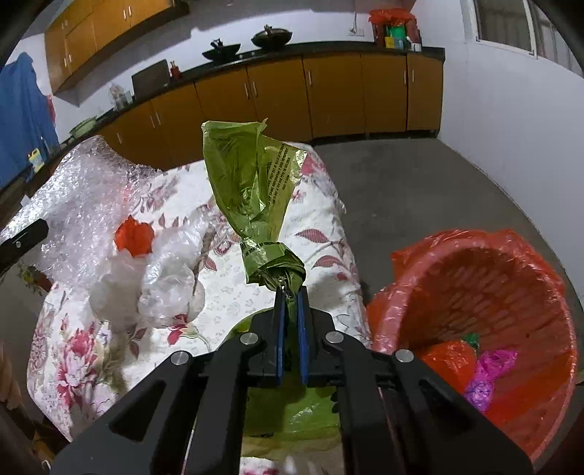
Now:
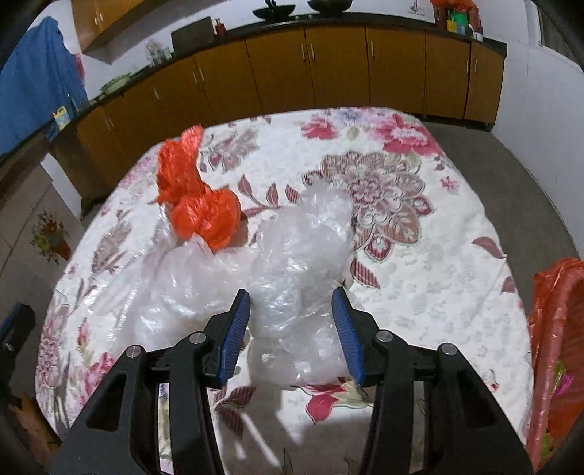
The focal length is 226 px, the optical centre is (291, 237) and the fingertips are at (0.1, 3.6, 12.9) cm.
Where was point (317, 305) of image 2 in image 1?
[171, 275]
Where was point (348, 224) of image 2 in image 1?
[202, 235]
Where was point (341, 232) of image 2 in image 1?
[195, 239]
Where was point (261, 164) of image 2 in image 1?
[174, 204]
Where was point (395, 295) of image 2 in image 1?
[224, 274]
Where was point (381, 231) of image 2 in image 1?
[228, 238]
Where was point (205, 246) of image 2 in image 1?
[129, 254]
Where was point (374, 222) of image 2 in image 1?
[226, 232]
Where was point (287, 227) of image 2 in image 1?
[166, 238]
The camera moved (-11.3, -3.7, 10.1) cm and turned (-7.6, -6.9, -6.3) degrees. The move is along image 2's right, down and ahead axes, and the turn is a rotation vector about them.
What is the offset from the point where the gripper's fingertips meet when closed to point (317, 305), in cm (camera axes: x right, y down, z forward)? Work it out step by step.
Same point in image 1: (171, 275)
Lens distortion: too large to triangulate
Depth ≈ 11.2 cm
Right of the camera = (x - centre x) * depth / focal length = (317 - 291) * 11.2 / 226 = 1.3 cm
Down from the camera = (y - centre y) * depth / focal length = (305 - 237) * 11.2 / 226 = 3.4 cm
Offset = (right, down, depth) - fingertips = (1.3, 3.4, 11.2) - (0.1, 3.6, 12.9) = (1.2, -0.2, -1.7) cm
Between the fingers? yes
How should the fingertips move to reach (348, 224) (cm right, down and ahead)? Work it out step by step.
Same point in image 1: (202, 235)
Lens distortion: too large to triangulate
Depth ≈ 14.3 cm
Right of the camera = (x - centre x) * depth / focal length = (348 - 291) * 14.3 / 226 = 3.6 cm
Down from the camera = (y - centre y) * depth / focal length = (224 - 237) * 14.3 / 226 = -0.8 cm
Offset = (right, down, depth) - fingertips = (3.6, -0.8, 14.3) - (0.1, 3.6, 12.9) = (3.5, -4.4, 1.4) cm
Between the fingers? no
